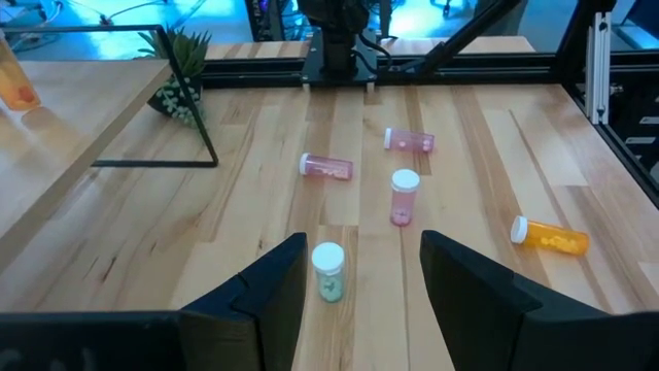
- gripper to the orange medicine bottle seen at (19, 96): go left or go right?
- Left
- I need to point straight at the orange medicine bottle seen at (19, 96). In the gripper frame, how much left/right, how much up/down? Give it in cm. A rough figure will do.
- 27 centimetres to the left, 3 centimetres up
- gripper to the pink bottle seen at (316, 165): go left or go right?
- Left
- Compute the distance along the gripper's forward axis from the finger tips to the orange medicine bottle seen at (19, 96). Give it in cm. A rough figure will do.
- 19 centimetres
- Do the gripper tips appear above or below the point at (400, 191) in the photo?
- Below
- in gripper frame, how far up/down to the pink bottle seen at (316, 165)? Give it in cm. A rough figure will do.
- 6 centimetres down
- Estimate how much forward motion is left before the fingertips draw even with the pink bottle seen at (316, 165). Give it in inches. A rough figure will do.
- 12 inches
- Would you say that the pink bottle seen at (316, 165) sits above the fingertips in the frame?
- Yes
